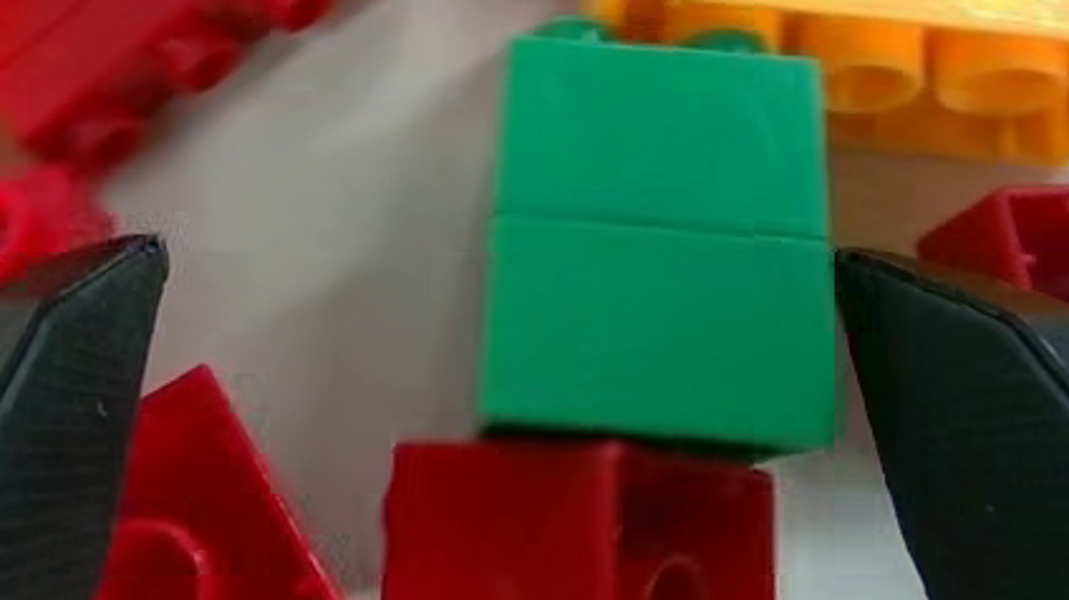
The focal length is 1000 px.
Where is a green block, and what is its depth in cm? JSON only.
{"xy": [636, 331], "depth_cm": 8.9}
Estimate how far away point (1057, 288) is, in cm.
10.8
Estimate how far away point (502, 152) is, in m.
0.10
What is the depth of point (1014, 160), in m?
0.12
